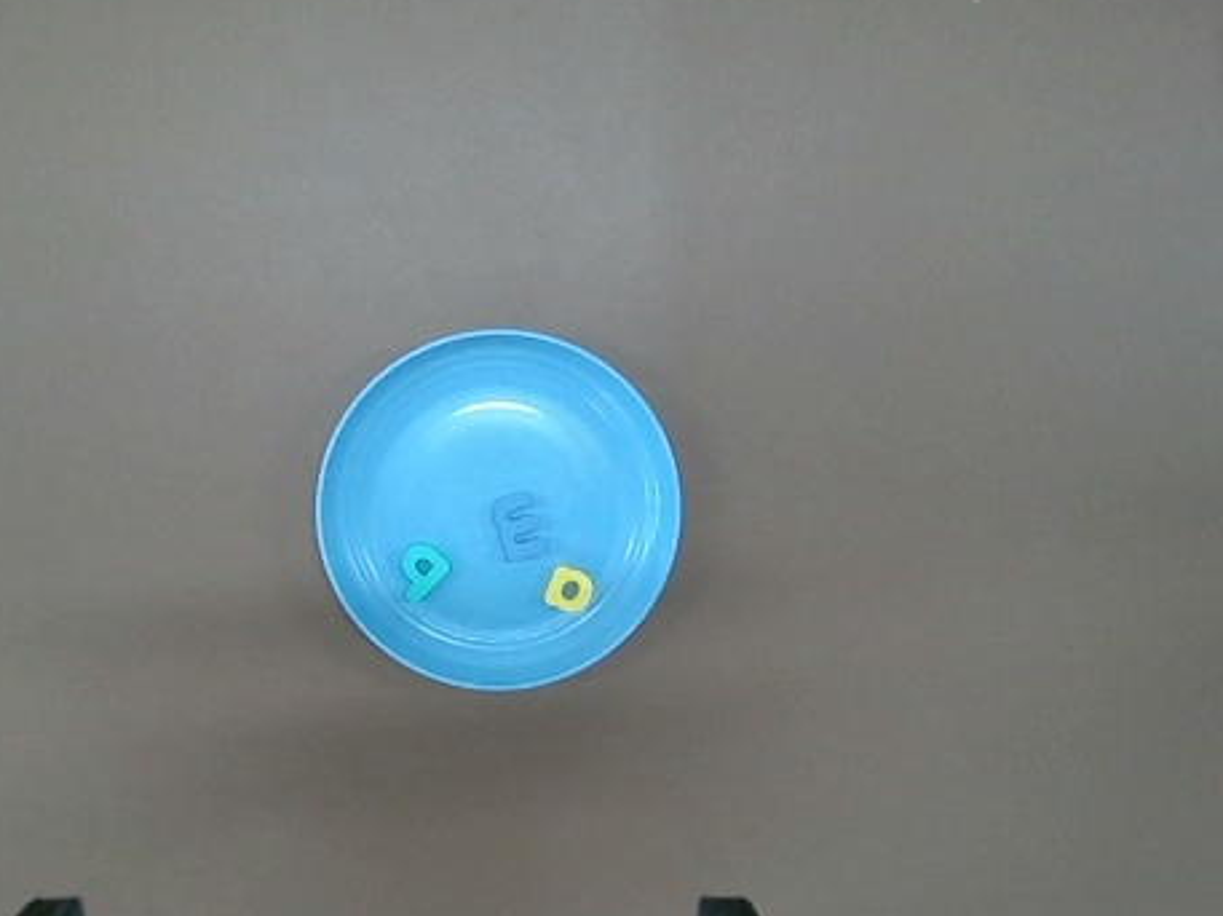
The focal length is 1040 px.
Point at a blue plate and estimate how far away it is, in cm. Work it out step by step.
Location: (496, 491)
Opposite edges: (317, 510), (678, 510)
Size in the image = 678 − 317 = 361 px
Real size ≈ 19.6 cm
Depth = focal length × real size / size in the image = 1040 × 19.6 / 361 = 56.5 cm
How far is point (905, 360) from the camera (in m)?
0.576
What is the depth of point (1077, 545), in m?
0.593
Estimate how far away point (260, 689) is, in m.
0.597
